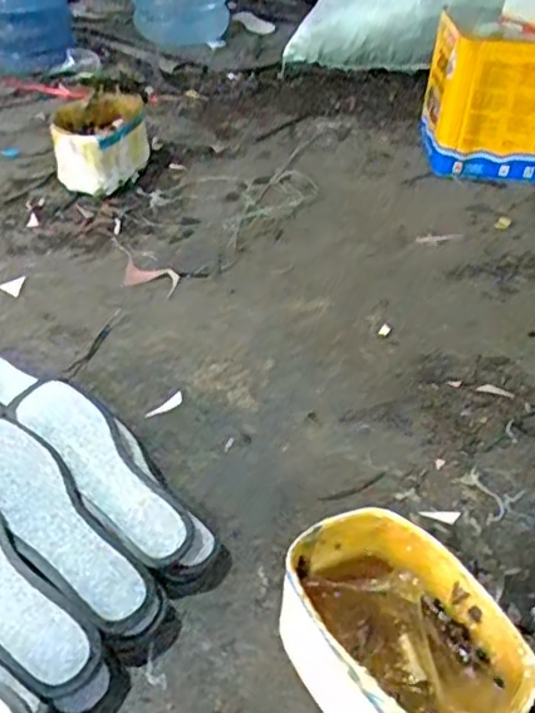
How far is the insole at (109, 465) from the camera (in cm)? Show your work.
Edges: (33, 387), (179, 558)
Real size ≈ 21.7 cm
Size in pixels = √((179 − 33)² + (558 − 387)²) = 225 px
Focal length ≈ 730 px
Distance from the camera = focal length × real size / size in pixels = 730 × 21.7 / 225 = 70.4 cm
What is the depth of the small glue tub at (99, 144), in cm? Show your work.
Edges: (100, 92), (100, 196)
Real size ≈ 19.1 cm
Size in pixels = 196 − 92 = 104 px
Distance from the camera = focal length × real size / size in pixels = 730 × 19.1 / 104 = 134.1 cm
